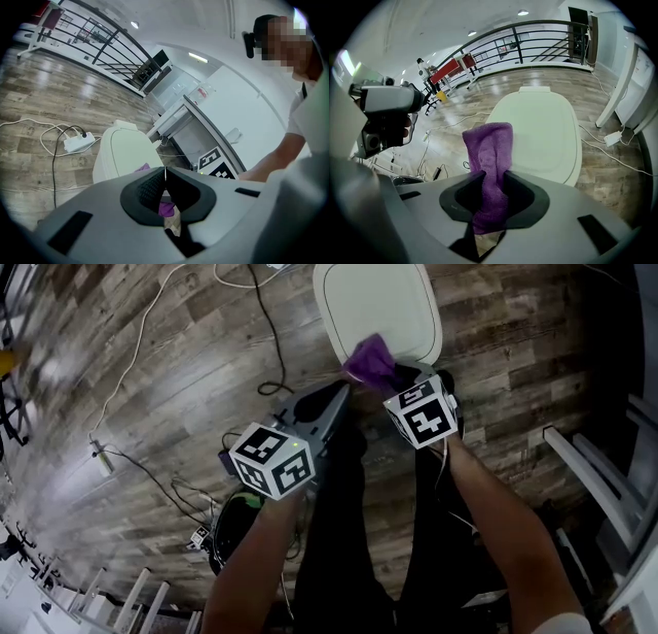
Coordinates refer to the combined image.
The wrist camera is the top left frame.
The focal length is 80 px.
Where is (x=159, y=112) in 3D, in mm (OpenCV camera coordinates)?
(-185, -589, 2659)

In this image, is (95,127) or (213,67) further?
(213,67)

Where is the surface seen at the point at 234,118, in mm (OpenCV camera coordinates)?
(1233, -200, 1102)

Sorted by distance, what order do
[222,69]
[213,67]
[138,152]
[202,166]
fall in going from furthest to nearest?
[213,67], [222,69], [138,152], [202,166]

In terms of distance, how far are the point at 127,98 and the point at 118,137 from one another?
1492 mm

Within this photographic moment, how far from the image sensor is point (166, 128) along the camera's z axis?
1.40 meters

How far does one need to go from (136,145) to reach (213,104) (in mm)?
1538

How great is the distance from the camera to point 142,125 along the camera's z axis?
1226mm

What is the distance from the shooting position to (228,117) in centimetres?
115.6

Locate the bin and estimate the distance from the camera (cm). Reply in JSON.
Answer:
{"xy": [123, 152], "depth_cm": 21.0}

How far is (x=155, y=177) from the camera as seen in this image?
0.08m

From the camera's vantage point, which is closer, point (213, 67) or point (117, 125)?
point (117, 125)

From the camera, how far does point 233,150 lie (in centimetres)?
52.6

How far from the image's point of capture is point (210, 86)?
116.2cm

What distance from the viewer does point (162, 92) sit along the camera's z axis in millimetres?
4319

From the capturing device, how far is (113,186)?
2.08 inches

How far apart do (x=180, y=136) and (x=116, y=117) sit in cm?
118.6

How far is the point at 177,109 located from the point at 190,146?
869 millimetres
